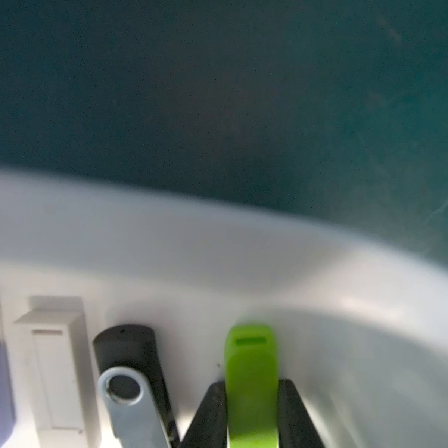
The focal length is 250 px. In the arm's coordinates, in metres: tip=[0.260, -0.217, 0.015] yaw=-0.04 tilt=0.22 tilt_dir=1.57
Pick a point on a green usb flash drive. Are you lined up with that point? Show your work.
Green usb flash drive: at (251, 368)
Spot straight below the gripper: (255, 376)
Gap right in the image ≈ 0.000 m
Gap up in the image ≈ 0.012 m
Image right, in the arm's axes = (cos(yaw), sin(yaw)) = (cos(-0.04), sin(-0.04)) = (0.999, -0.040)
Image up, in the arm's axes = (-sin(yaw), cos(yaw)) = (0.040, 0.999)
Move = gap right * image right + gap up * image up = 0.000 * (0.999, -0.040) + 0.012 * (0.040, 0.999) = (0.000, 0.012) m
New position = tip + move = (0.260, -0.217) + (0.000, 0.012) = (0.260, -0.205) m
Distance to move = sqrt(0.000^2 + 0.012^2) = 0.012 m
Lined up (within 0.02 m)? 0.012 < 0.02, so yes
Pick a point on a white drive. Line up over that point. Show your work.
White drive: at (55, 364)
Spot straight below the gripper: (255, 376)
Gap right in the image ≈ -0.072 m
Gap up in the image ≈ 0.007 m
Image right, in the arm's axes = (cos(yaw), sin(yaw)) = (cos(-0.04), sin(-0.04)) = (0.999, -0.040)
Image up, in the arm's axes = (-sin(yaw), cos(yaw)) = (0.040, 0.999)
Move = gap right * image right + gap up * image up = -0.072 * (0.999, -0.040) + 0.007 * (0.040, 0.999) = (-0.072, 0.010) m
New position = tip + move = (0.260, -0.217) + (-0.072, 0.010) = (0.188, -0.207) m
Distance to move = sqrt((-0.072)^2 + 0.010^2) = 0.073 m
Lined up before moving (within 0.02 m)? 0.073 >= 0.02, so no
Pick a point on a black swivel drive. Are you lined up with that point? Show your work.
Black swivel drive: at (129, 373)
Spot straight below the gripper: (255, 376)
Gap right in the image ≈ -0.043 m
Gap up in the image ≈ 0.007 m
Image right, in the arm's axes = (cos(yaw), sin(yaw)) = (cos(-0.04), sin(-0.04)) = (0.999, -0.040)
Image up, in the arm's axes = (-sin(yaw), cos(yaw)) = (0.040, 0.999)
Move = gap right * image right + gap up * image up = -0.043 * (0.999, -0.040) + 0.007 * (0.040, 0.999) = (-0.043, 0.009) m
New position = tip + move = (0.260, -0.217) + (-0.043, 0.009) = (0.217, -0.208) m
Distance to move = sqrt((-0.043)^2 + 0.009^2) = 0.044 m
Lined up (within 0.02 m)? 0.044 >= 0.02, so no
